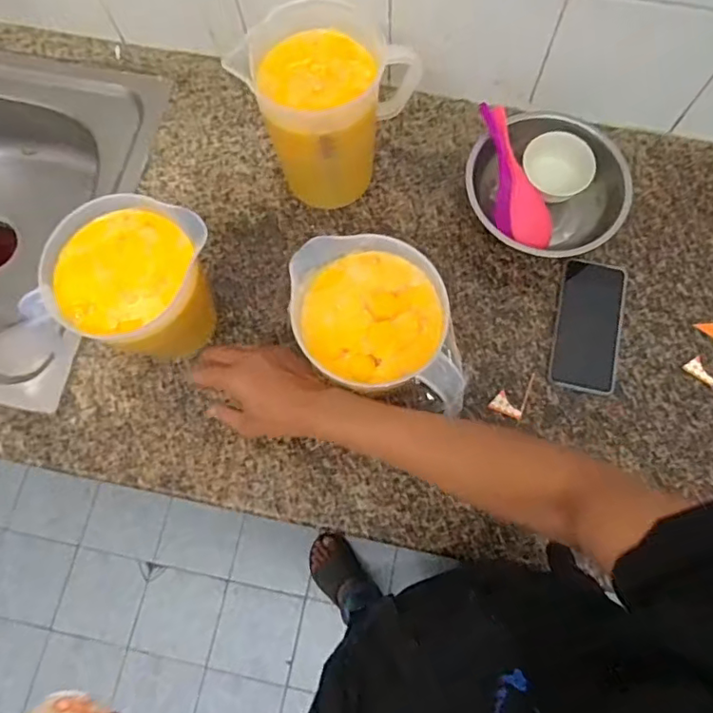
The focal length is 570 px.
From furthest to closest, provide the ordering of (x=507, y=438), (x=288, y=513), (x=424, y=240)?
(x=424, y=240)
(x=288, y=513)
(x=507, y=438)

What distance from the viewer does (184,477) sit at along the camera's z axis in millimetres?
684

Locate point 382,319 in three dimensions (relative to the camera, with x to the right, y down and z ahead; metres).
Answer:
(0.027, -0.037, 0.568)

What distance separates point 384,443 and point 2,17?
0.875m

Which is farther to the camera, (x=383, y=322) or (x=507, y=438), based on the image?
(x=383, y=322)

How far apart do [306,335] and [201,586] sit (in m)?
1.103

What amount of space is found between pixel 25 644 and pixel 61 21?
1.369 meters

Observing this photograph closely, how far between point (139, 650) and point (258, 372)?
3.816 feet

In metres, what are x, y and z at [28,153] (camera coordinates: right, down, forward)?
(-0.533, -0.332, 0.934)

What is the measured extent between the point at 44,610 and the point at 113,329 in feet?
3.946

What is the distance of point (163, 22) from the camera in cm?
80.1

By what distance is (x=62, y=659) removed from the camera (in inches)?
55.29

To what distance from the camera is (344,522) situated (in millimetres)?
664

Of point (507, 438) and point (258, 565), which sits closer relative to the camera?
point (507, 438)

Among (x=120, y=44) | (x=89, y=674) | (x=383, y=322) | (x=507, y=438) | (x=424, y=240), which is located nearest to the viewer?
(x=507, y=438)

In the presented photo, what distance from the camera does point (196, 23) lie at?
787mm

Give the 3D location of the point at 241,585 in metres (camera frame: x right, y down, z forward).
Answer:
(-0.283, 0.566, 1.439)

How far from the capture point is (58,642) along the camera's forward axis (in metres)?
1.415

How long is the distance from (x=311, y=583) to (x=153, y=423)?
0.869 metres

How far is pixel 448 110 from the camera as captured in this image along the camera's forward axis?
798mm

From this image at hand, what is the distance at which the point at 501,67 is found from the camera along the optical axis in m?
0.713

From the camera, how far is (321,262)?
1.839 ft
